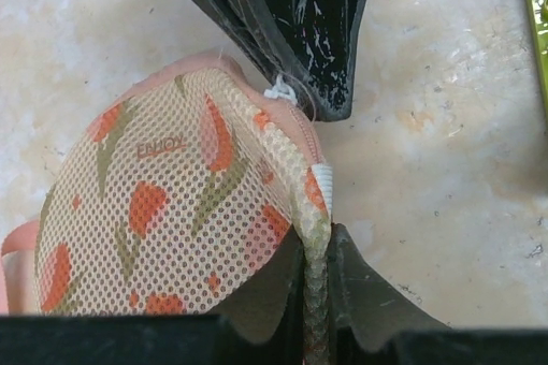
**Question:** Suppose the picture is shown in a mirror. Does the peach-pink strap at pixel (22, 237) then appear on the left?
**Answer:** no

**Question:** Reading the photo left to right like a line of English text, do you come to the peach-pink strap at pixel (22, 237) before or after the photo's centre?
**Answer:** before

